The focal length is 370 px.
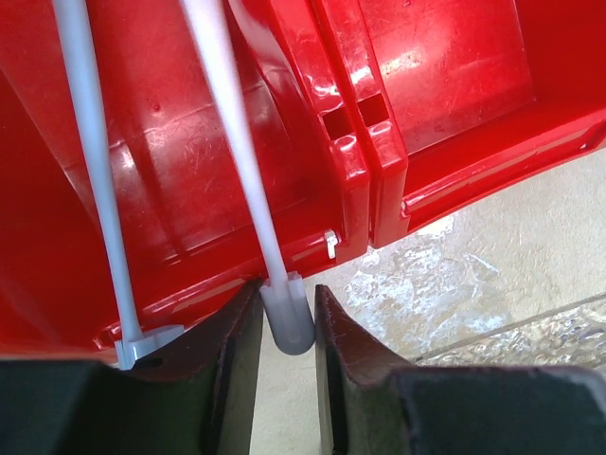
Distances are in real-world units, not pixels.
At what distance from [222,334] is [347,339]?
31mm

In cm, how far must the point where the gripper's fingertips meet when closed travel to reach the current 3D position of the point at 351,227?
4.0

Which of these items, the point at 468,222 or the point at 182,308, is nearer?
the point at 182,308

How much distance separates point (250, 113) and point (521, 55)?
13.2 cm

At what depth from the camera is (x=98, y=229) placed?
165 mm

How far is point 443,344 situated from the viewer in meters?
0.210

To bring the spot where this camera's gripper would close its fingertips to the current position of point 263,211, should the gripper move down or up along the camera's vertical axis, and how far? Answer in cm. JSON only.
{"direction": "up", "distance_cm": 3.1}

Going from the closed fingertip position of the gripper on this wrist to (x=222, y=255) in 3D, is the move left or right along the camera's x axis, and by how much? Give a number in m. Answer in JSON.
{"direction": "left", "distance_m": 0.028}

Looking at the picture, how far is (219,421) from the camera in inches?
2.81

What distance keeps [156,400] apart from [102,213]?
0.107 meters

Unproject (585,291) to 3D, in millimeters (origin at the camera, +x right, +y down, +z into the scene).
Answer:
(163, 36, 215)

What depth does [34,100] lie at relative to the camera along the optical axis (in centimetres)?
15.1

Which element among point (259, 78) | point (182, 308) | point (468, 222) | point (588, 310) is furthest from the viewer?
point (588, 310)

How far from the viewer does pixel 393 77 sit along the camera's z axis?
169mm

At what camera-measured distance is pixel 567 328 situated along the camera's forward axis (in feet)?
0.717

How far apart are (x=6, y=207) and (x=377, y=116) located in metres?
0.121

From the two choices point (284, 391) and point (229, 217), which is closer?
point (229, 217)

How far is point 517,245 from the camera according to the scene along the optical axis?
0.202 metres

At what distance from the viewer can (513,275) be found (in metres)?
0.206

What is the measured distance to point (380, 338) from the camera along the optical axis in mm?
204

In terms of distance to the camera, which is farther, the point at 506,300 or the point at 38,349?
the point at 506,300

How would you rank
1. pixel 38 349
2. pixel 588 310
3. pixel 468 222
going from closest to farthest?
pixel 38 349 < pixel 468 222 < pixel 588 310

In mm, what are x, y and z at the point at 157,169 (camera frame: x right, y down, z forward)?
(-68, -27, 164)

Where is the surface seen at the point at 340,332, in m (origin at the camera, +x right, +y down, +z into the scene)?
(0.008, 0.025, 0.092)

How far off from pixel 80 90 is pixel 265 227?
8.3 centimetres

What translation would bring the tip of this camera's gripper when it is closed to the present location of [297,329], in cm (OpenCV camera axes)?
(0.4, 1.1, -1.5)

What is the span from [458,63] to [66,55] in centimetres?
16.3
